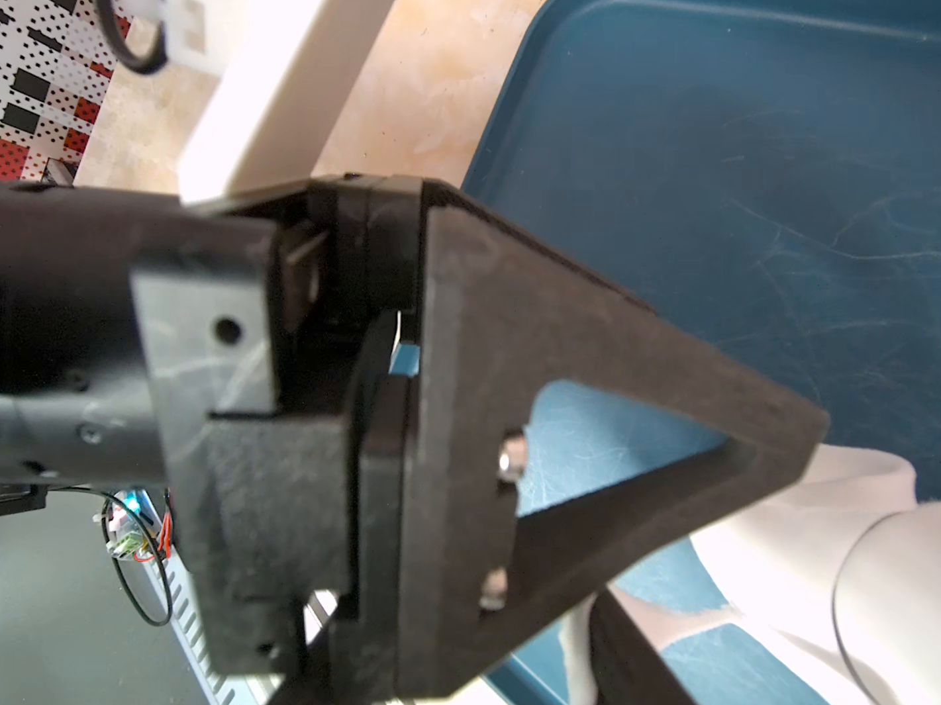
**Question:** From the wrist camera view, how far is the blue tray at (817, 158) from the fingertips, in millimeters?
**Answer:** 175 mm

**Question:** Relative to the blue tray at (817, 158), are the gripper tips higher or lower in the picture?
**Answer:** lower

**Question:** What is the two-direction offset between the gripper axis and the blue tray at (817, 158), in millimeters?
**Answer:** right 116 mm, up 80 mm

